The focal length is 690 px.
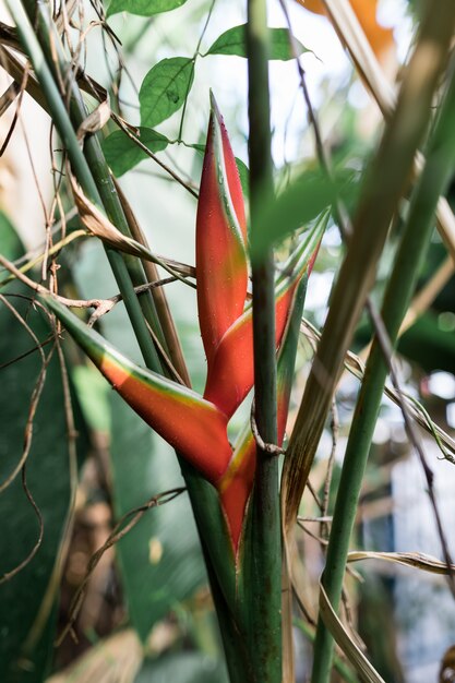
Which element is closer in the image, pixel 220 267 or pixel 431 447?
pixel 220 267

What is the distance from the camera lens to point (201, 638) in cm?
118

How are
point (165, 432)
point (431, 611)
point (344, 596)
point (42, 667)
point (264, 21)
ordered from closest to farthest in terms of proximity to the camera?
1. point (264, 21)
2. point (165, 432)
3. point (344, 596)
4. point (42, 667)
5. point (431, 611)

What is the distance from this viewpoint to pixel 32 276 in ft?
2.49

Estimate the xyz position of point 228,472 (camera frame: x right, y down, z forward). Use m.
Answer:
(0.00, 0.06, 0.34)

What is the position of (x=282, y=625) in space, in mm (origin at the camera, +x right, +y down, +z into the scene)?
(27, 142, 343)

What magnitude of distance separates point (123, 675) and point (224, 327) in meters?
0.74

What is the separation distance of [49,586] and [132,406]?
46cm

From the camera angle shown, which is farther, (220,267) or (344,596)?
(344,596)

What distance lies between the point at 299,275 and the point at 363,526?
1.04 metres

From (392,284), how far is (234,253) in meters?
0.10

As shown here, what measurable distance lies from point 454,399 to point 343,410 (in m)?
0.26

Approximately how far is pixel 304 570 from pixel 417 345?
431 millimetres

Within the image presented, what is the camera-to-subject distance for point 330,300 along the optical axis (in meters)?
0.26

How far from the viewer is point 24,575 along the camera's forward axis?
2.28 ft

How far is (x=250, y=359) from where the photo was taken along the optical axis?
0.34 meters

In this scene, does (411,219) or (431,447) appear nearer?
(411,219)

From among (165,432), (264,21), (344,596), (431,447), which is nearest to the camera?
(264,21)

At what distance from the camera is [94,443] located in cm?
112

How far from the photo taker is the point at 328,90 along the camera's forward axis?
1.08 metres

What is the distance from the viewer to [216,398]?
0.34 metres

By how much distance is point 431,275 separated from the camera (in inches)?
55.0

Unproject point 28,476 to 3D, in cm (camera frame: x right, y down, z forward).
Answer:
(-21, 15, 74)
